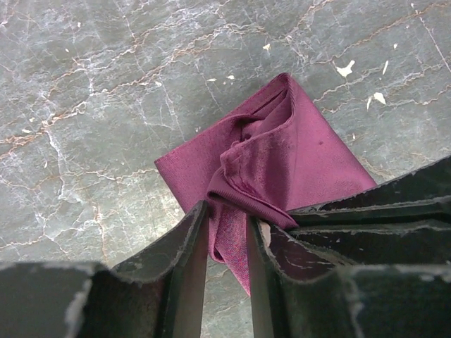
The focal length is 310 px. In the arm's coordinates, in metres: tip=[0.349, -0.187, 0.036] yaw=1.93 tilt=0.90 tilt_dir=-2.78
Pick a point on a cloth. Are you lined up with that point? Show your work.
Cloth: at (270, 163)
Where the gripper would land, going straight down: (226, 208)
Error right in the picture ≈ 0.017 m
Error up in the picture ≈ 0.020 m
Picture right, in the arm's axes = (cos(yaw), sin(yaw)) = (cos(1.93), sin(1.93)) = (-0.352, 0.936)
Picture up, in the arm's axes = (-sin(yaw), cos(yaw)) = (-0.936, -0.352)
Move = error right · picture right + error up · picture up = 0.017 · (-0.352, 0.936) + 0.020 · (-0.936, -0.352) = (-0.025, 0.009) m
New position = tip + move = (0.349, -0.187) + (-0.025, 0.009) = (0.324, -0.178) m
Distance to move = √((-0.025)² + 0.009²) = 0.027 m
Lined up (within 0.02 m)? 0.027 ≥ 0.02, so no
